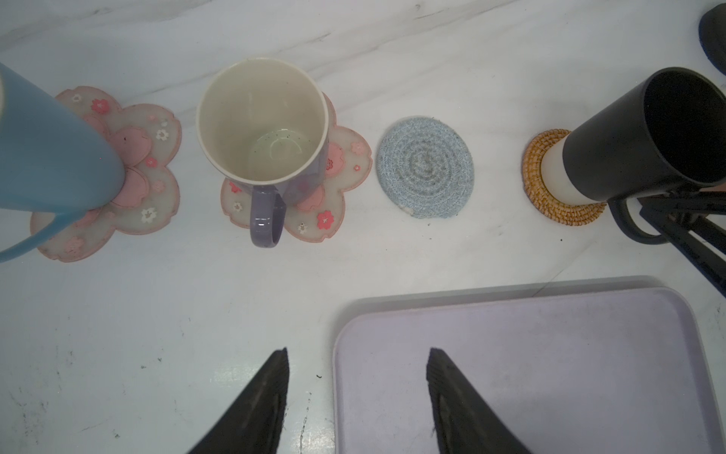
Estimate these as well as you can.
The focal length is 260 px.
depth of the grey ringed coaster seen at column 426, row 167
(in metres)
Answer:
0.271 m
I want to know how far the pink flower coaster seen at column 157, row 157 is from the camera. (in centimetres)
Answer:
24.5 cm
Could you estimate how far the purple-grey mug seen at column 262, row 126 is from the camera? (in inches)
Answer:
9.5 in
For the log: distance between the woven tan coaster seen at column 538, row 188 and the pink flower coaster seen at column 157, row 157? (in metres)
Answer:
0.395 m
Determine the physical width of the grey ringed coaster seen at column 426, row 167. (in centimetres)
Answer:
10.8 cm
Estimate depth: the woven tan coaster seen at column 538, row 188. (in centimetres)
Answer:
28.2 cm
